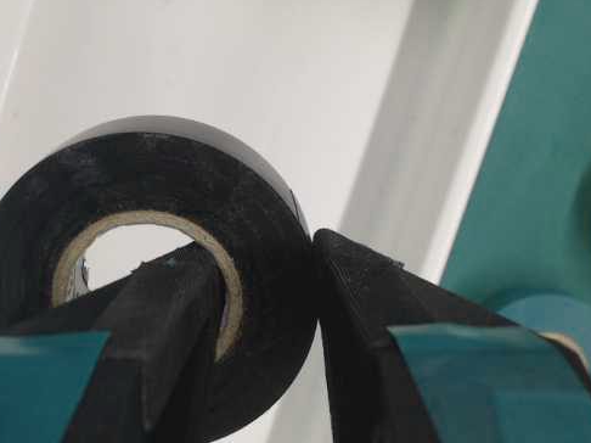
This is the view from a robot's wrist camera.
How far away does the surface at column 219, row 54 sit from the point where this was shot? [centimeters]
35.0 cm

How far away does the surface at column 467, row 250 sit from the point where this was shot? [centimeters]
36.3 cm

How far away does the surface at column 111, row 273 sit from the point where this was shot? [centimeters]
34.8 cm

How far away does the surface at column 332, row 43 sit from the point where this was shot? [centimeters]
35.2 cm

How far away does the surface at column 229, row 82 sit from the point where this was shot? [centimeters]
35.1 cm

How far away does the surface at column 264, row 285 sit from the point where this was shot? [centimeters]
14.9 cm

